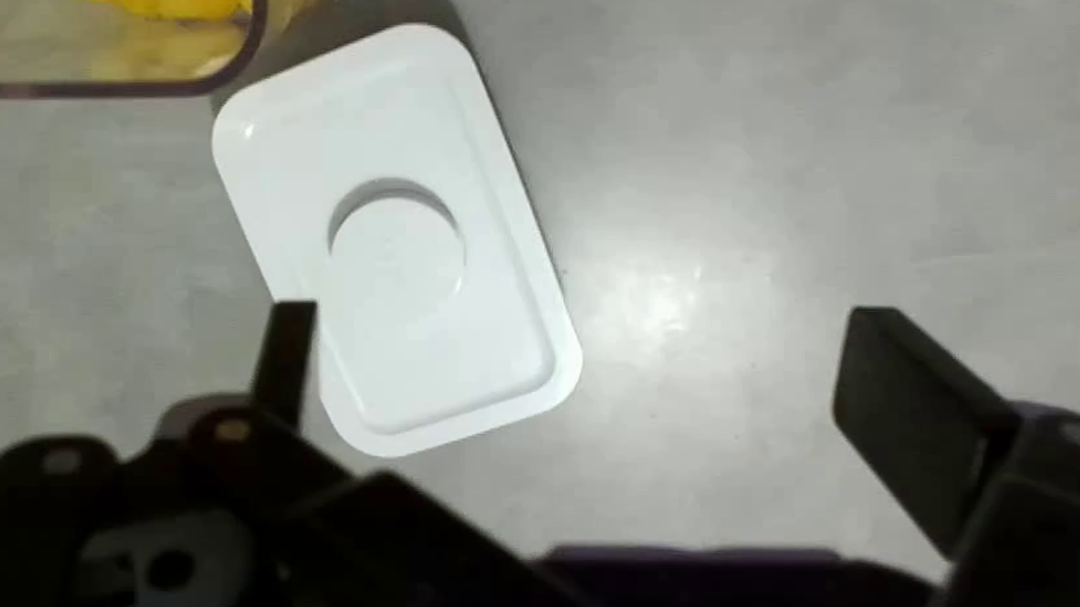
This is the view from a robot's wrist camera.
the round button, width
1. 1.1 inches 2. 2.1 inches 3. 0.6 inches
2
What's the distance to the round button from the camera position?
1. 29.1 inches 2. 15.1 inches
2
